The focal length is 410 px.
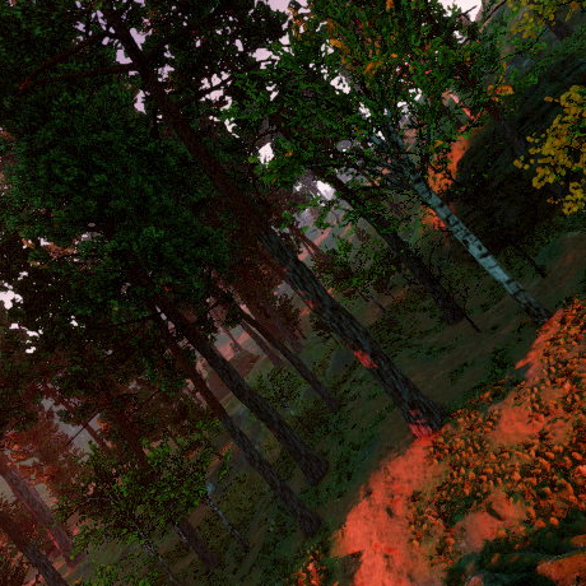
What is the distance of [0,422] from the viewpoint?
29.7 meters

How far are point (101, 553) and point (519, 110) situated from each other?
168 feet

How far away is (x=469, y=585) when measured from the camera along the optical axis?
9.86 metres

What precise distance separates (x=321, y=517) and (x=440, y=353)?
1001cm

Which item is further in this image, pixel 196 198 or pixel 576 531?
pixel 196 198

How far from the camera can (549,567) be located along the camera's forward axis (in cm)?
863

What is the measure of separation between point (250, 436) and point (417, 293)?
65.5 feet

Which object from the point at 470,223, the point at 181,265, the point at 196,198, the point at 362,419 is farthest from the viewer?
the point at 470,223

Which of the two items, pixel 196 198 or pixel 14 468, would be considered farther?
pixel 14 468

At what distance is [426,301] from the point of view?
31.8m

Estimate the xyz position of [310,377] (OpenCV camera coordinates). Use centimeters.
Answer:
(109, 528, 2704)

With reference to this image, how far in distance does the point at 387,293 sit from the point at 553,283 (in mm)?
19030

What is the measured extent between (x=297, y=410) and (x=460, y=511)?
2497cm

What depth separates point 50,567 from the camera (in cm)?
2571

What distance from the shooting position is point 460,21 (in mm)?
25879

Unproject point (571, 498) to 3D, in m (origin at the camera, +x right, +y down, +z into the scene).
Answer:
(7.13, 5.18, 11.18)

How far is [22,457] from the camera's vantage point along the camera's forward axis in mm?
63316

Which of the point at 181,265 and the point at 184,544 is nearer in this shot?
the point at 181,265

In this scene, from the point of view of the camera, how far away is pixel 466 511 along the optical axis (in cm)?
1325

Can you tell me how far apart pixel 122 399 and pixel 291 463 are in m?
12.5

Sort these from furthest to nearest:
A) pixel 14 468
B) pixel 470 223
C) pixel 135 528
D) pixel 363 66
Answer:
1. pixel 14 468
2. pixel 470 223
3. pixel 135 528
4. pixel 363 66

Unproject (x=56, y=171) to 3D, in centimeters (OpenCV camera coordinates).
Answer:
(-945, -491, 1577)

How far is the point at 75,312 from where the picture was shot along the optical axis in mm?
19665
